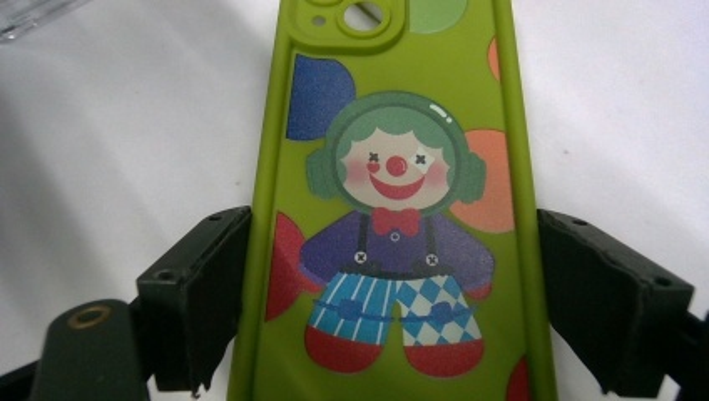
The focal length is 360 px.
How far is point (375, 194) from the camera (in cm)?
8.7
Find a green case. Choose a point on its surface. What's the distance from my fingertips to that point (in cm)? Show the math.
Where the fingertips would meet: pixel (382, 228), depth ≈ 11.2 cm
Green case: pixel (395, 309), depth ≈ 7.8 cm
Ahead = object depth - fingertip depth = 7.8 - 11.2 = -3.4 cm
Right of the fingertips ≈ 0.0 cm
Down from the fingertips ≈ 1.5 cm
Straight-line distance = √(ahead² + right² + down²) = √((-3.4)² + 0.0² + 1.5²) = 3.7 cm
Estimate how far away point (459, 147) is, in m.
0.091
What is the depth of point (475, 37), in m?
0.102
